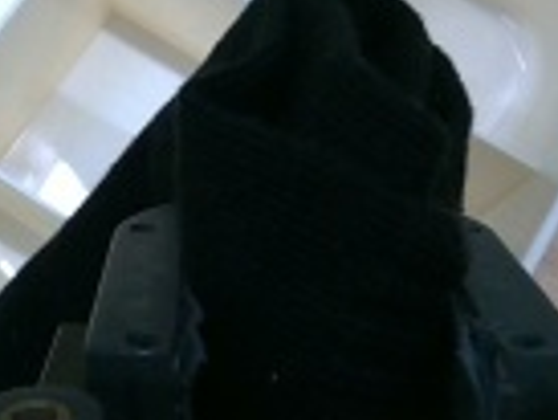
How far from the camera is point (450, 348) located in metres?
0.083

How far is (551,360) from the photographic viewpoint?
73 mm

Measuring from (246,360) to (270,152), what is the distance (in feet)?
0.064

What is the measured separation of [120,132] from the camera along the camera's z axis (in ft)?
0.773

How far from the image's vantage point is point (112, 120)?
23.6cm

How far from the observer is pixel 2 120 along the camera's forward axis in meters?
0.216

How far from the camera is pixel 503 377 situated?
74 mm

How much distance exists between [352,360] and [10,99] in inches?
6.18

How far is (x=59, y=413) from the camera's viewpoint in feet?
0.226

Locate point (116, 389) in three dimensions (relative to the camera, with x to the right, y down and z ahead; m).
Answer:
(-0.014, 0.015, 0.072)

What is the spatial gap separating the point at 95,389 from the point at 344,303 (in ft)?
0.079

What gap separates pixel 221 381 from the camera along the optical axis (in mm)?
82

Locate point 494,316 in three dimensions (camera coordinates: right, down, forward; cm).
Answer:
(1.9, 0.9, 7.9)

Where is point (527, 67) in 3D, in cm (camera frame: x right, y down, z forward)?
(6.8, -4.0, 25.1)

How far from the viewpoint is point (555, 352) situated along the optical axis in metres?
0.073
